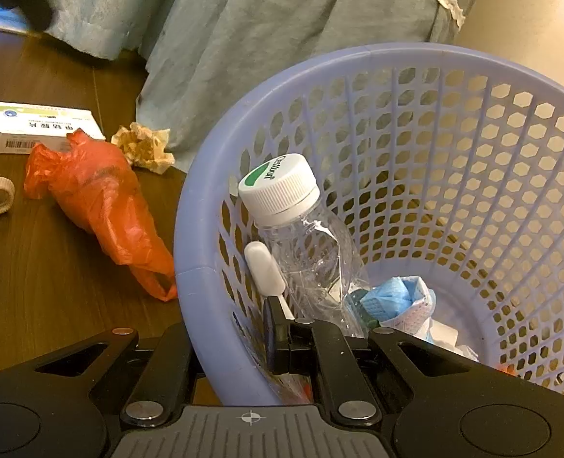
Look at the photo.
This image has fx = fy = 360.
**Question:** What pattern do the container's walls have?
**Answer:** Rows of small, roughly hexagonal holes

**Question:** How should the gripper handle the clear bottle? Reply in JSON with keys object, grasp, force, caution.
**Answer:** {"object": "clear bottle with white cap", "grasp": "close the jaws around the cap or just below it", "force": "light to moderate", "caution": "thin plastic may crumple, and the basket wall is close by"}

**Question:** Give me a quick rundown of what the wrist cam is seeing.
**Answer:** The camera is looking into a perforated plastic basket lying tilted, with a clear bottle with a white cap and some other bits inside. To the left on a dark wooden surface are a crumpled orange plastic bag, a crumpled yellowish-brown piece of paper or tissue and a small white box. Grey fabric hangs in the background and the black gripper is at the bottom of the frame.

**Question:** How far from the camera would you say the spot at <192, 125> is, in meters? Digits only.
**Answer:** 0.422

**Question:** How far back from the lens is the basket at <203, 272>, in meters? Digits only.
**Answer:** 0.106

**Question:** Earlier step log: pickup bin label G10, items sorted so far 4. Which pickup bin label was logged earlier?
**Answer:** The logged pickup bin label was G10.

